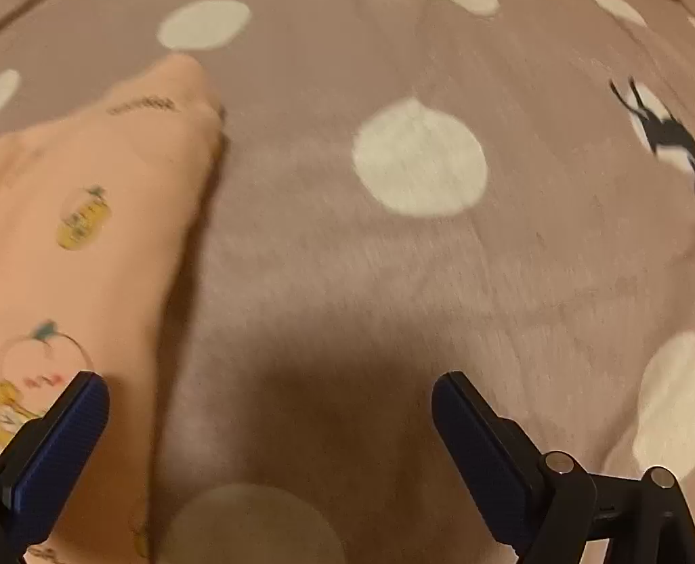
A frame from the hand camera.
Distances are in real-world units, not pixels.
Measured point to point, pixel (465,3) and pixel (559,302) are 8.9 inches apart.
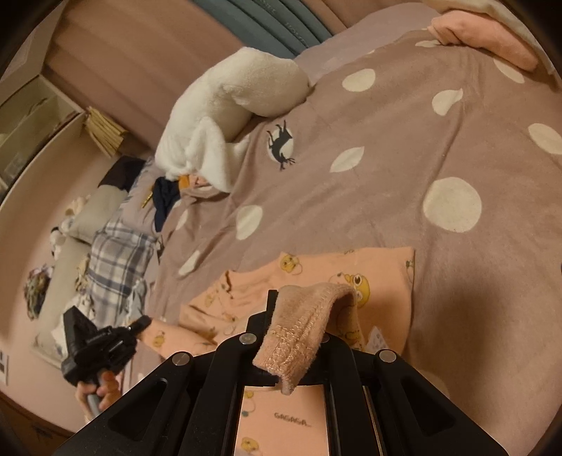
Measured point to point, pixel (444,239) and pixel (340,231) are 4.5 inches apart.
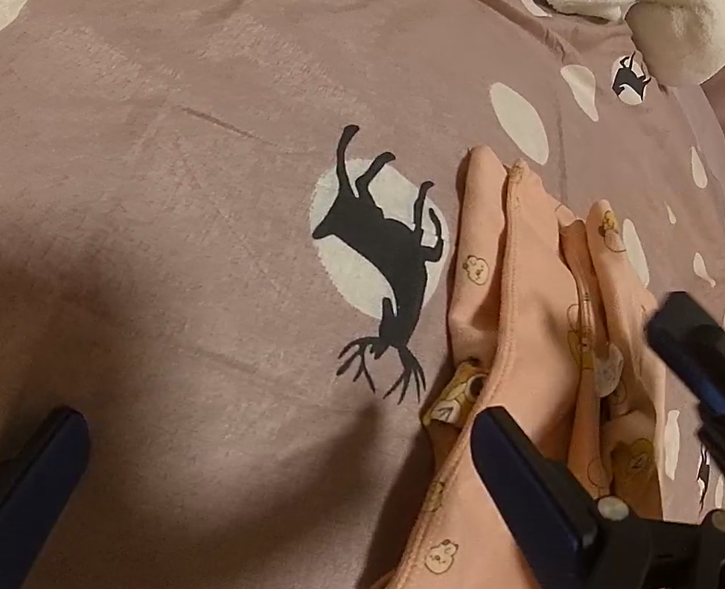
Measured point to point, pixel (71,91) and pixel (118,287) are 2.6 inches apart.
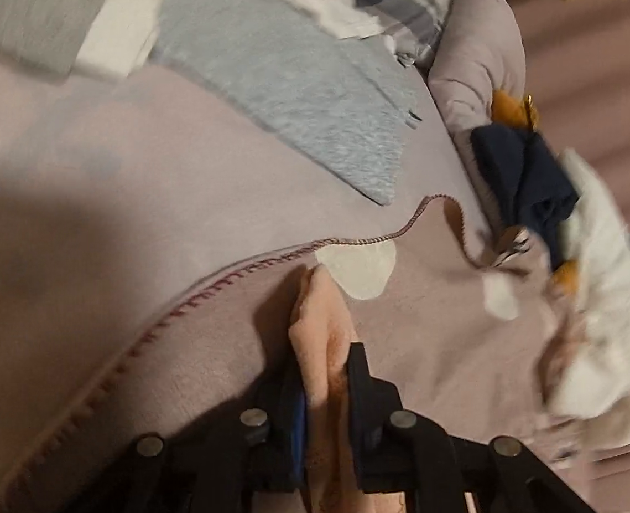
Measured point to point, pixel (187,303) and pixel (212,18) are 4.7 inches apart.
